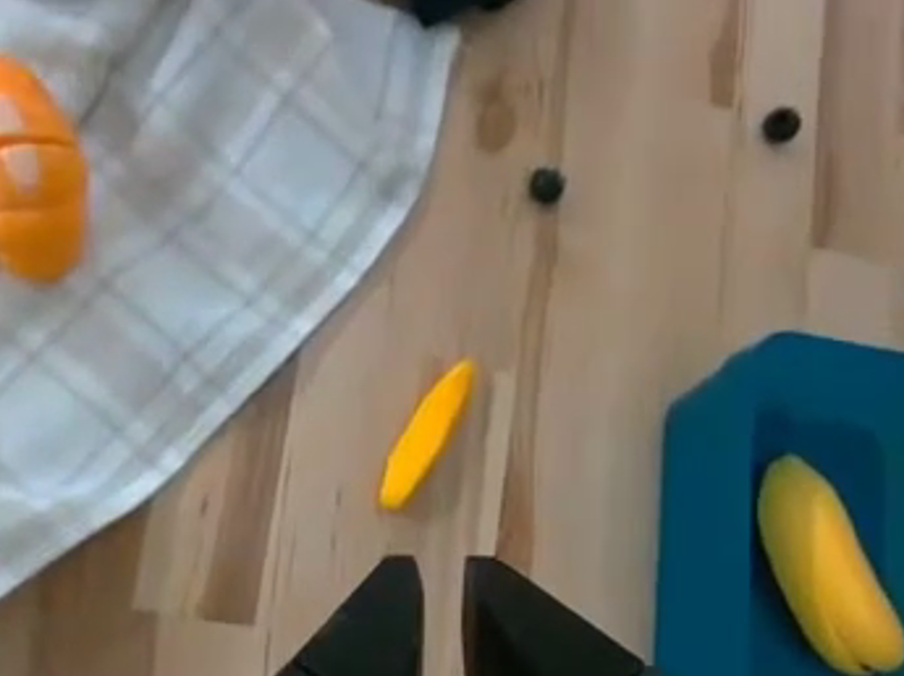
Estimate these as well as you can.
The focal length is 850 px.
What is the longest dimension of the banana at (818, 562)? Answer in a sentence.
The longest measurement of the banana at (818, 562) is around 9.0 cm.
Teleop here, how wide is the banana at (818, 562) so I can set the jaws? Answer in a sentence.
The banana at (818, 562) measures 3.5 cm across.
